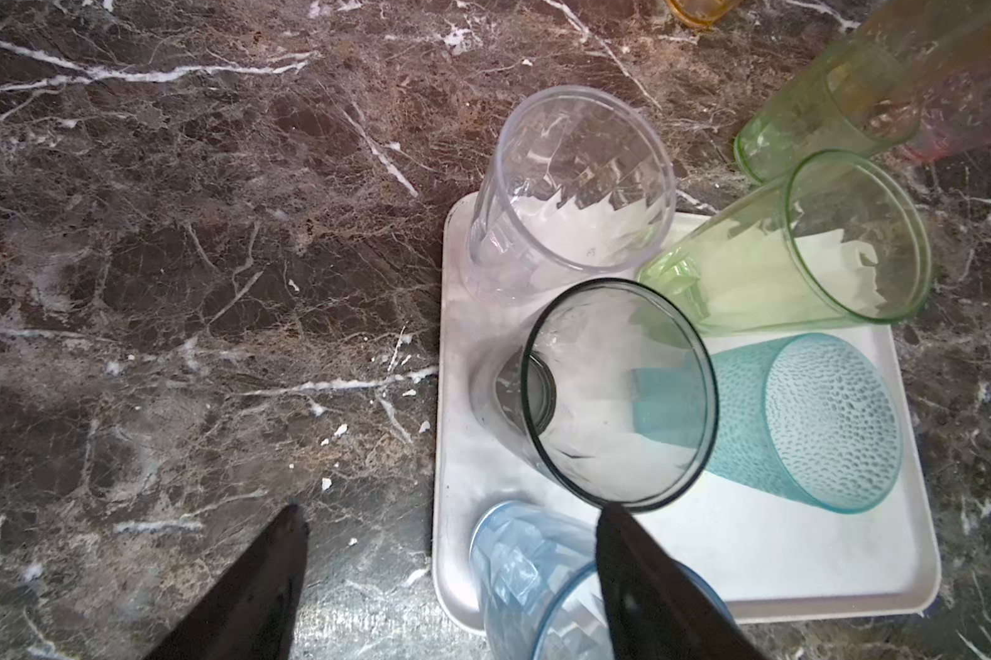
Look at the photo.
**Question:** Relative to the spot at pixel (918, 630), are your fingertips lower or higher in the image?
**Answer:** In the image, the fingertips appear higher than the spot at pixel (918, 630).

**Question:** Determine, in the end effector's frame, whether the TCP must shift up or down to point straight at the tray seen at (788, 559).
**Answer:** The gripper should go down.

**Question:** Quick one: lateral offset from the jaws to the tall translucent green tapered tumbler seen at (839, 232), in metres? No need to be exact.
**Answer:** Estimate: 0.22 metres to the right.

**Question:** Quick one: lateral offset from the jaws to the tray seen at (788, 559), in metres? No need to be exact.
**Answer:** Estimate: 0.25 metres to the right.

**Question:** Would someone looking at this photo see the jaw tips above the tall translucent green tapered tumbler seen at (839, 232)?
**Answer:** No.

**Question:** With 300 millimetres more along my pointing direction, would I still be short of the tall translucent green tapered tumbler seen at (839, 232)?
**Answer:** no

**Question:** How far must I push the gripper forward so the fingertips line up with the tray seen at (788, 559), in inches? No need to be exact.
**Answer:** Something like 5 inches.

